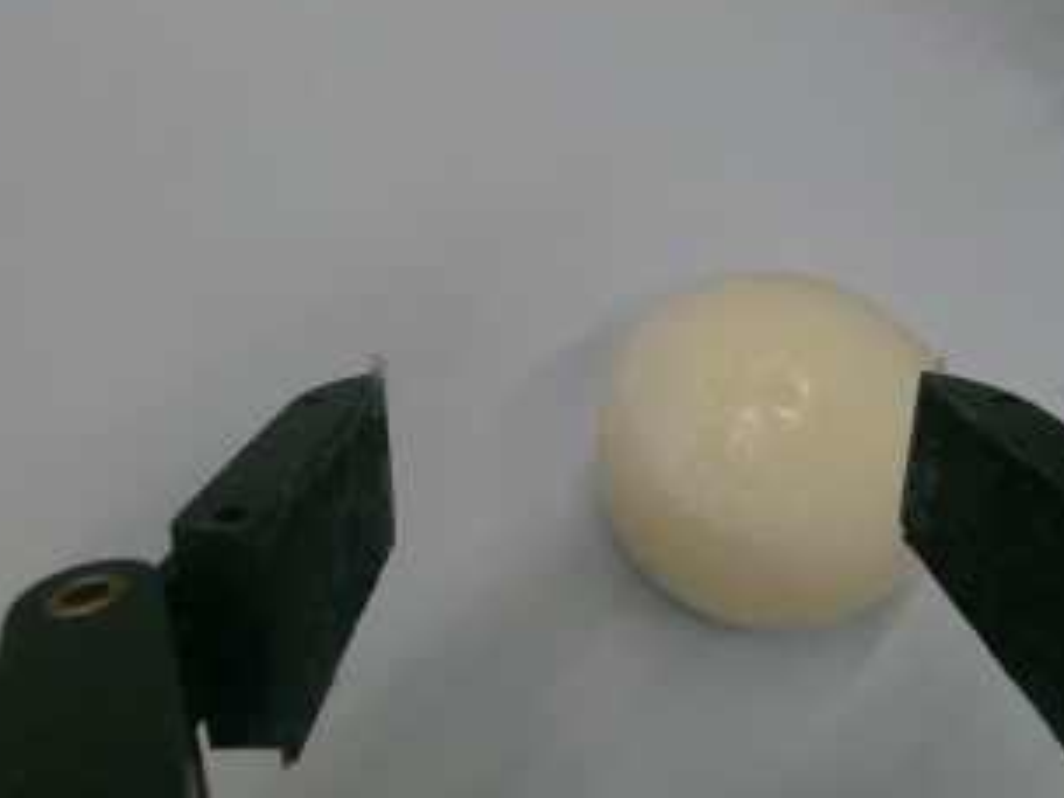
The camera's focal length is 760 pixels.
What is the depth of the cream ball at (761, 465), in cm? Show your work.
Physical size: about 6.5 cm
Opposite edges: (745, 624), (781, 276)
Size in the image = sqrt((781 - 745)^2 + (624 - 276)^2) = 350 px
Distance = focal length * physical size / size in the image = 760 * 6.5 / 350 = 14.1 cm
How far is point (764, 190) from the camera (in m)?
0.211
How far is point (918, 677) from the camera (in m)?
0.141
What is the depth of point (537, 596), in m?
0.148
